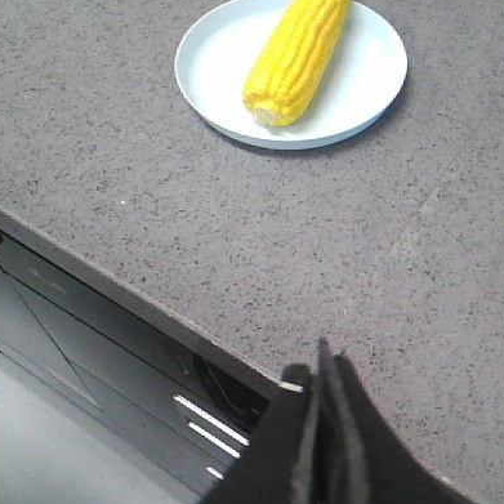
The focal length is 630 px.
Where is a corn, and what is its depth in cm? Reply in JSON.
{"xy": [298, 41], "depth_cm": 47.3}
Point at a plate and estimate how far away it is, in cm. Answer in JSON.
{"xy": [368, 72], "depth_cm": 51.8}
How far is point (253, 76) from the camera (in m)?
0.465
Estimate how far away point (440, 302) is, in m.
0.398
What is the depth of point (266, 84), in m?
0.454
